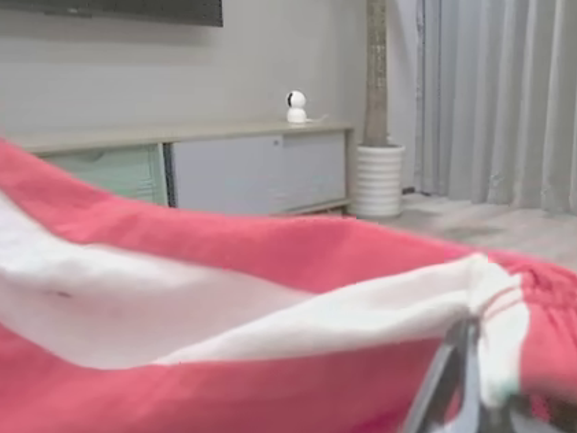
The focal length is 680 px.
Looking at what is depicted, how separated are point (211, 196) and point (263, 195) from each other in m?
0.272

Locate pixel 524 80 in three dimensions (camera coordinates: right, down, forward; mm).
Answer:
(1263, -764, 3602)

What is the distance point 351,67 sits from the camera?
361.9 cm

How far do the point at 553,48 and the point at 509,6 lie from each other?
0.348 metres

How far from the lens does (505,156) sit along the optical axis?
12.301 feet

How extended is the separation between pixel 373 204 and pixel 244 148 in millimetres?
929

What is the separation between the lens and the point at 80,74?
8.584 feet

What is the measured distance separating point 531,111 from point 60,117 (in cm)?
228.7

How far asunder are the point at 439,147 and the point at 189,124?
1.729 m

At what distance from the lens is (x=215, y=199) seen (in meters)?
2.544

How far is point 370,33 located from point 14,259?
3.357 meters

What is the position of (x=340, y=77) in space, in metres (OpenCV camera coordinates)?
(0.268, -0.701, 3.565)

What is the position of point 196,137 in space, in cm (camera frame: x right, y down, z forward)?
(-29.1, -26.0, 250.0)

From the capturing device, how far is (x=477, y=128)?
384.5 centimetres

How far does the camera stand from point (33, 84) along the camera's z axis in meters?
2.512

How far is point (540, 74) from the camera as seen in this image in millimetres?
3527

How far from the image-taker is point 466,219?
3.399 m

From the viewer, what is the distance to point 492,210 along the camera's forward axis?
3680mm
